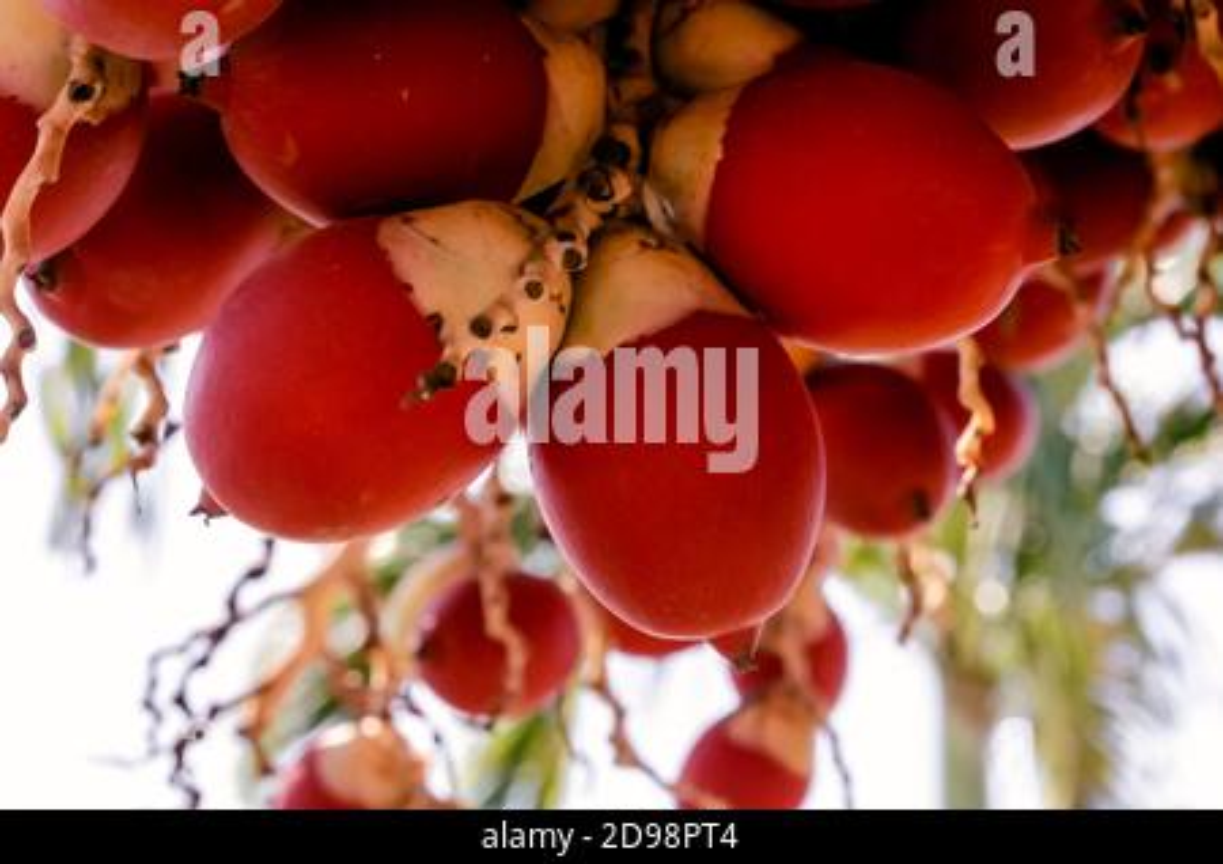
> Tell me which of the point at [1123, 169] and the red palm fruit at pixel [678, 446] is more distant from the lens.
Looking at the point at [1123, 169] and the red palm fruit at pixel [678, 446], the one further back is the point at [1123, 169].
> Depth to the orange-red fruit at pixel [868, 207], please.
The orange-red fruit at pixel [868, 207] lies at roughly 12.9 inches from the camera.
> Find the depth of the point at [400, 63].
From the lens, the point at [400, 63] is about 13.0 inches away.
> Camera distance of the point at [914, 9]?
The z-distance from the camera to the point at [914, 9] is 14.2 inches.
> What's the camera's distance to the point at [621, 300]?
Relative to the camera, the point at [621, 300] sits at a depth of 12.7 inches.
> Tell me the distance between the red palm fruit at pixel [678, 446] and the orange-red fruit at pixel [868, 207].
The 3D distance between the red palm fruit at pixel [678, 446] and the orange-red fruit at pixel [868, 207] comes to 1.4 inches.
